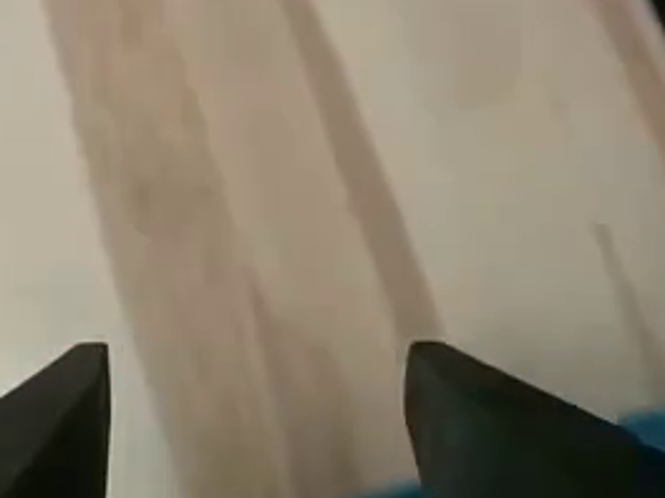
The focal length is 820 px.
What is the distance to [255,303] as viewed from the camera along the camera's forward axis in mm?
293

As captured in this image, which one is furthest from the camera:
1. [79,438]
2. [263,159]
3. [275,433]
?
[263,159]

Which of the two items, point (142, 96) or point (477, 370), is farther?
point (142, 96)

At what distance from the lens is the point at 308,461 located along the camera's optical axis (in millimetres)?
282

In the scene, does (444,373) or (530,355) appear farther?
(530,355)

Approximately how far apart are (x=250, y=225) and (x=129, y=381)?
0.072 meters

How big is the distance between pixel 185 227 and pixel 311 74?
7.9 cm

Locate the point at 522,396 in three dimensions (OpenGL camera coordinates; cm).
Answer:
(2.0, -1.6, -9.2)

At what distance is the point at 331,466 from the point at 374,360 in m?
0.040

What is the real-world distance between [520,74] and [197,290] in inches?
6.03

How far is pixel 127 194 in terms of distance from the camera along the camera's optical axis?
0.295 m

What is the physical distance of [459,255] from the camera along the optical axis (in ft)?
1.022

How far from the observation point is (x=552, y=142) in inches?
13.01

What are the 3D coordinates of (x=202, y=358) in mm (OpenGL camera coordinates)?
(-46, -39, -285)

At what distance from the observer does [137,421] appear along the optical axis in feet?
0.902

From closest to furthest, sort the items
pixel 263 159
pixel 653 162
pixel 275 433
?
pixel 275 433
pixel 263 159
pixel 653 162

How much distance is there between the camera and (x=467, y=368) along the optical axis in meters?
0.101

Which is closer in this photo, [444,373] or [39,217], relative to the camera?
[444,373]

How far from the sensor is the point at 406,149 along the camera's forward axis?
0.319m

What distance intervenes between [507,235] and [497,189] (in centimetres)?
1.8

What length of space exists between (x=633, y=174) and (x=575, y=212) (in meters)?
0.028

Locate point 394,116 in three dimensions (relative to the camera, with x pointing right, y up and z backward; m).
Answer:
(0.022, 0.051, -0.322)

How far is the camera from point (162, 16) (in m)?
0.316
